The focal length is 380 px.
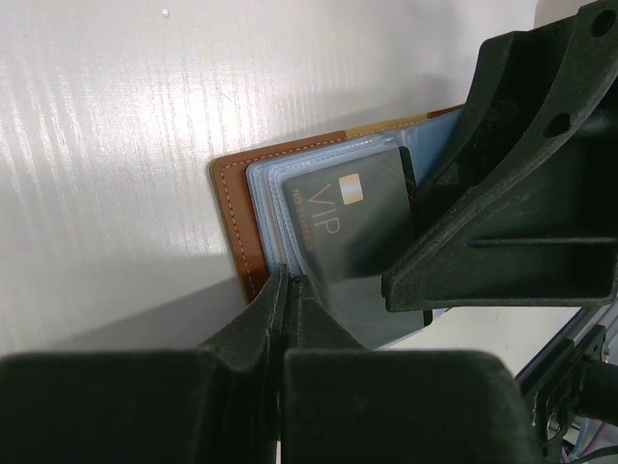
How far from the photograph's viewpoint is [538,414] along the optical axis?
0.36 meters

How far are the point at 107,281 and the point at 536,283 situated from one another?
0.484 feet

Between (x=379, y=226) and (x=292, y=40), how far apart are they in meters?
0.08

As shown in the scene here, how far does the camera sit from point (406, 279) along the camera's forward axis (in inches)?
5.19

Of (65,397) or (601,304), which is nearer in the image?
(65,397)

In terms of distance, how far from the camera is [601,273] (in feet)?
0.43

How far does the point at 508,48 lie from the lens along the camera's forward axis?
0.15 m

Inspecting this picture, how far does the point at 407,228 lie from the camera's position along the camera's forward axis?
0.16 metres

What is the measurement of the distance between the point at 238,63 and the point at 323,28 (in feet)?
0.16

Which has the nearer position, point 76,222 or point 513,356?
point 76,222

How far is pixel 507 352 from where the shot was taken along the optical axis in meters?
0.31

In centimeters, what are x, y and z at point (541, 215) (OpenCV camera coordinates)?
(8.1, -0.8, 13.2)

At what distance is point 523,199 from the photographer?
130mm

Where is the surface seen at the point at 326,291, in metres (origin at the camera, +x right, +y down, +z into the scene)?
(0.006, 0.021, 0.149)

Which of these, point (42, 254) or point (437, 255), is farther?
point (437, 255)

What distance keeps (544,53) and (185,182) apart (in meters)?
0.15

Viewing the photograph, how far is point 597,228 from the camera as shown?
5.09 inches

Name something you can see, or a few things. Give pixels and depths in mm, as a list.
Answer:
- desk (117, 145): 115 mm
- open card holder (233, 207): 138 mm
